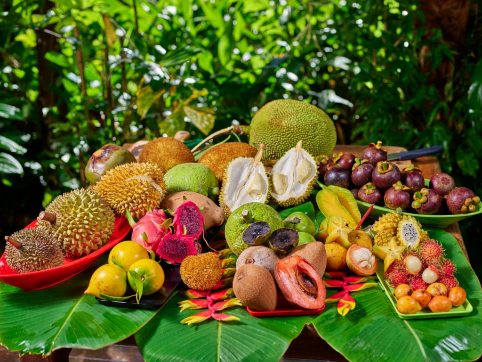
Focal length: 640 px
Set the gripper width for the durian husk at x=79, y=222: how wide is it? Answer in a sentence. For the durian husk at x=79, y=222, the width is 0.5 ft.
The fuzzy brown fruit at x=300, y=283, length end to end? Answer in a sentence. Based on the photo, the length of the fuzzy brown fruit at x=300, y=283 is estimated at 0.4 ft.
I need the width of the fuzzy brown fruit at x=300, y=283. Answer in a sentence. To fit around the fuzzy brown fruit at x=300, y=283, the fingers should spread 0.3 ft.
